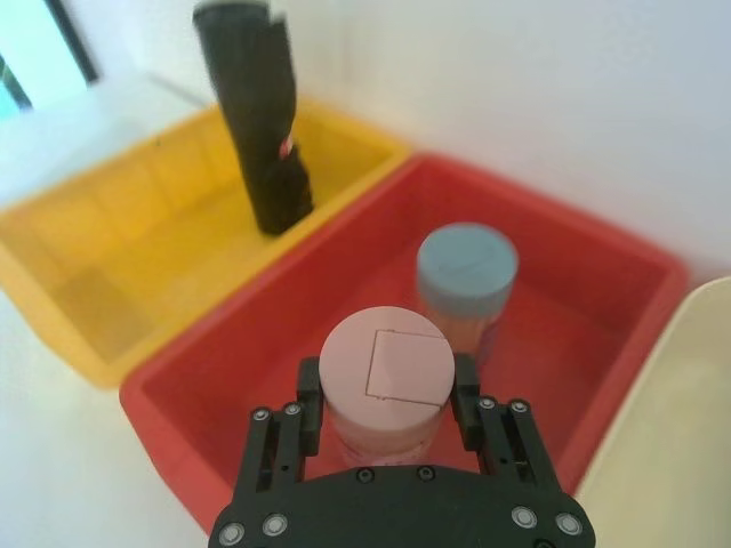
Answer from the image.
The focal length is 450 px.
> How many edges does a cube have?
A cube has twelve edges.
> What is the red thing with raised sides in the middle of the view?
An open plastic bin
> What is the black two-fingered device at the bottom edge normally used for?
It is used for gripping and holding objects.
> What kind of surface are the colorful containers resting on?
They are resting on a smooth, whitish surface.
> Work out which of pixel 471,417 and pixel 580,524 is closer to the camera.
pixel 580,524
> Checking: how far is the pink-capped jar seen at 384,368 from my camera right now in m?
0.157 meters
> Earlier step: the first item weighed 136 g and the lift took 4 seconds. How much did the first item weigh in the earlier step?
136 g
> Estimate the distance between the camera and the tall black roll seen at 259,115. In m, please.
0.277 meters
